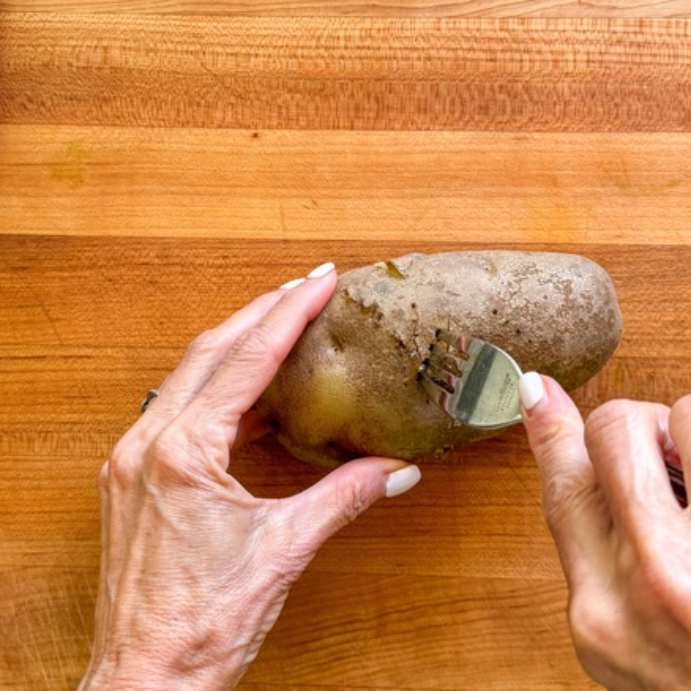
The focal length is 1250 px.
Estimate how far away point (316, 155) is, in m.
0.500
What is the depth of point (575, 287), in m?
0.433
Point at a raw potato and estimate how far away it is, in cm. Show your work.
Pixel: (398, 333)
Opposite edges: (262, 412), (609, 280)
Apparent span = √((609 − 262)² + (412 − 280)²) = 371 px
Physical span ≈ 13.0 cm
Distance from the camera = focal length × physical span ÷ apparent span = 1250 × 13.0 ÷ 371 = 43.8 cm
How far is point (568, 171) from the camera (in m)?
0.493
